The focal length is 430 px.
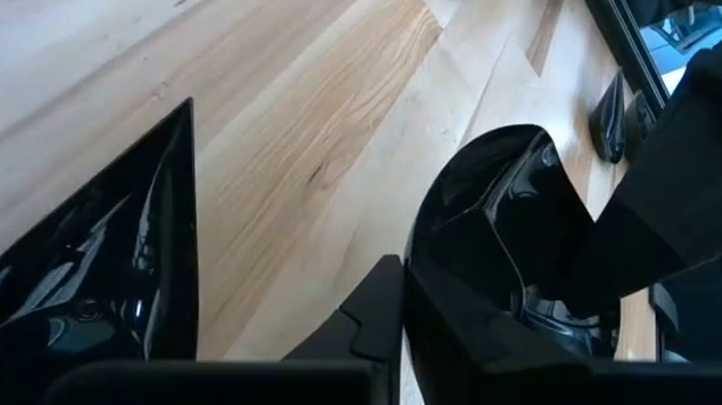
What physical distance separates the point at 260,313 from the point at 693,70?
135 mm

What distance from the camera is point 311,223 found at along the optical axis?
15.1 centimetres

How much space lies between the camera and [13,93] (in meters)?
0.10

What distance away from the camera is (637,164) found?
0.12 meters

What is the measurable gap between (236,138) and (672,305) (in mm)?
423

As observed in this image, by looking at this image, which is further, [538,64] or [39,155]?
[538,64]

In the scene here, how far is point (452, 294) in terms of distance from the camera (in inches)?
3.22

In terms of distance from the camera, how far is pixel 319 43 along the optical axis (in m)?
0.17

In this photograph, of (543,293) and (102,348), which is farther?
(543,293)

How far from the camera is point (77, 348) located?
9.5 centimetres

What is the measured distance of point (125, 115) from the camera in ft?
0.39

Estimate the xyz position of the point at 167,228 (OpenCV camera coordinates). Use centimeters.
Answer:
(-4.5, 0.6, 10.1)

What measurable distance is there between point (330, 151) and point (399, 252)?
5.0 centimetres

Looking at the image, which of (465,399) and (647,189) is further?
(647,189)

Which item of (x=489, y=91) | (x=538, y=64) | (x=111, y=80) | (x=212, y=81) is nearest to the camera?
(x=111, y=80)

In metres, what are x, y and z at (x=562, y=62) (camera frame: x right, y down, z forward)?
(0.174, -0.121, 0.366)

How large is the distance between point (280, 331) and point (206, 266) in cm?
3.1

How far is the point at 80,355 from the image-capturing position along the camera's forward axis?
0.312 ft

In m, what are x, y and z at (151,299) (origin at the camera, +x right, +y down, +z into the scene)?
(-0.049, 0.023, 0.101)

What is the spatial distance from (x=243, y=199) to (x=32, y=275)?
58mm

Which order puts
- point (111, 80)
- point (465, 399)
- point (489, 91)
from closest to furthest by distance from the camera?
point (465, 399), point (111, 80), point (489, 91)

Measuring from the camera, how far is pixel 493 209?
12.6 cm

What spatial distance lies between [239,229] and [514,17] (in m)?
0.28
